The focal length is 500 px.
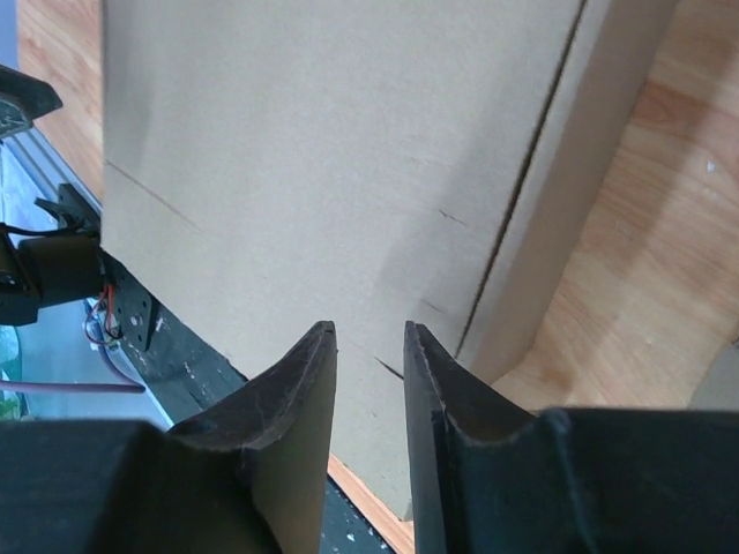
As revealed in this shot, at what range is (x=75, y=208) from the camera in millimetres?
486

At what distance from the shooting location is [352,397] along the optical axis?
19.0cm

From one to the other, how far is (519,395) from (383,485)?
0.071m

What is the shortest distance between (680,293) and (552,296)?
44 millimetres

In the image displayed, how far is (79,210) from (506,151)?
1.557 ft

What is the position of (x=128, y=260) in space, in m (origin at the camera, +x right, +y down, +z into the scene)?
(-0.146, -0.010, 0.299)

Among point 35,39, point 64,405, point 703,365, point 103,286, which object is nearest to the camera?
point 703,365

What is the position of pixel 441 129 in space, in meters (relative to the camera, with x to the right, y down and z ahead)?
(0.021, -0.043, 0.144)

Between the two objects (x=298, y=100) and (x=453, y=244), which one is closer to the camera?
(x=453, y=244)

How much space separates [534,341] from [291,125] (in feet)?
0.427

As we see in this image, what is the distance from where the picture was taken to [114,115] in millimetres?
272

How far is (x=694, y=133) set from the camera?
0.155m

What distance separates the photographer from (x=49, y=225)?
570 millimetres

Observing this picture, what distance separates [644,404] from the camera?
0.182 metres

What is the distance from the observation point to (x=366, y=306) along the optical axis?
0.580ft

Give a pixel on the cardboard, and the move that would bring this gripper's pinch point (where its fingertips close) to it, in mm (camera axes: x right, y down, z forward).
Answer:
[323,151], offset (-10, -62, 27)

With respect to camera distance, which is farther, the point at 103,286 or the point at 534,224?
the point at 103,286

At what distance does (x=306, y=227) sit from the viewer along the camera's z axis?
189 millimetres
